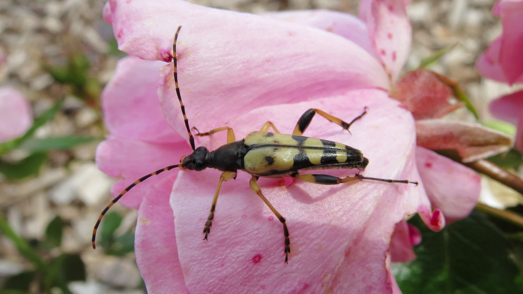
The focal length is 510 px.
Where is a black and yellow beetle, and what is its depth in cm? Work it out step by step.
Pixel: (267, 156)
Edges: (102, 211), (416, 183)
Size in the image = sqrt((416 - 102)^2 + (211 - 183)^2) = 315 px
Real size: about 2.8 cm
Depth = focal length * real size / size in the image = 510 * 2.8 / 315 = 4.5 cm
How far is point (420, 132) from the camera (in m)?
0.044
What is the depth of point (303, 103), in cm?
4.2
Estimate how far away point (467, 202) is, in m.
0.045
